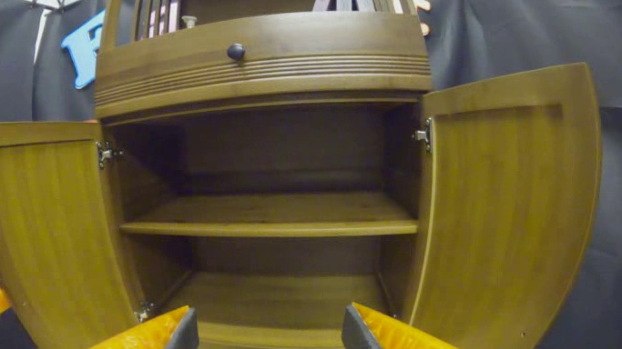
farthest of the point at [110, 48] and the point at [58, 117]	point at [58, 117]
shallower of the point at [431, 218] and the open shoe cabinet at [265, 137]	point at [431, 218]
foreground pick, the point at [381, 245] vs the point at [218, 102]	point at [218, 102]
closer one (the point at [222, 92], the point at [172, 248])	point at [222, 92]
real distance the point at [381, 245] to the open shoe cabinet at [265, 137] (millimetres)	476
